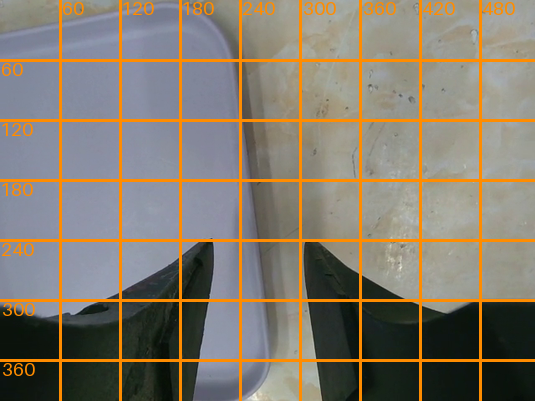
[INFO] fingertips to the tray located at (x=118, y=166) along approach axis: 57 mm.
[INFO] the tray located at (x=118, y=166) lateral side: Left.
